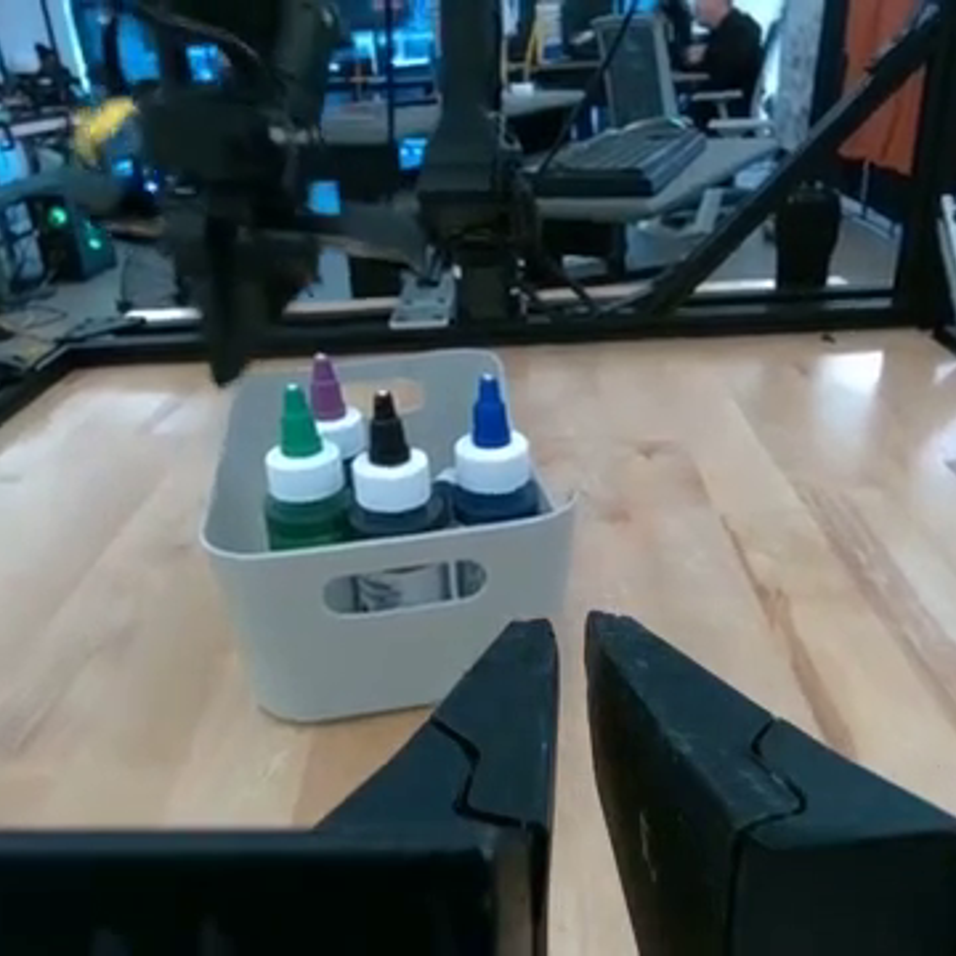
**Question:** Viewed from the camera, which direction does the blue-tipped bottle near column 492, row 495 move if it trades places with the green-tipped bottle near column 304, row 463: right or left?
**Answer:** Left.

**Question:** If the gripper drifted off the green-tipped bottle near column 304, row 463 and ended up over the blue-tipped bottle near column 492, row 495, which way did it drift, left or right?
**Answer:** Right.

